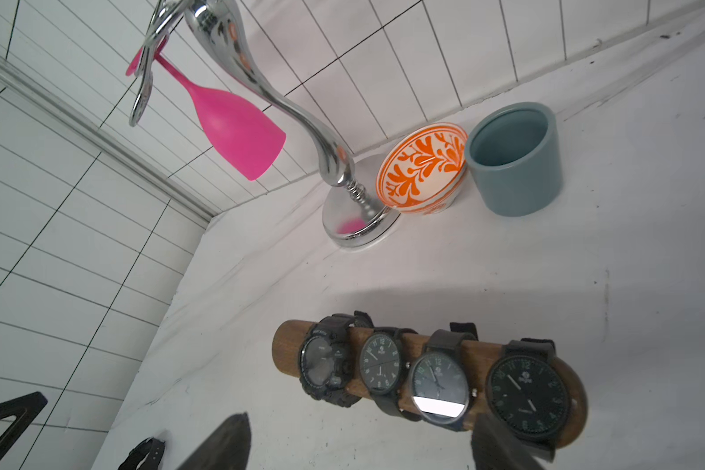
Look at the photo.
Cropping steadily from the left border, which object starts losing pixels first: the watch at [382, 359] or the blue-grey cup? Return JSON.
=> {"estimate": "the watch"}
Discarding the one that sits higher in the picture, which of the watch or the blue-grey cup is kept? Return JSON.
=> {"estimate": "the watch"}
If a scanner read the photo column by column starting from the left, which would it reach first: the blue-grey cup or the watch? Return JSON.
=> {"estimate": "the watch"}
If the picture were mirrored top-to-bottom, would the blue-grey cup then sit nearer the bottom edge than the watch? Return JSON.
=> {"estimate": "yes"}
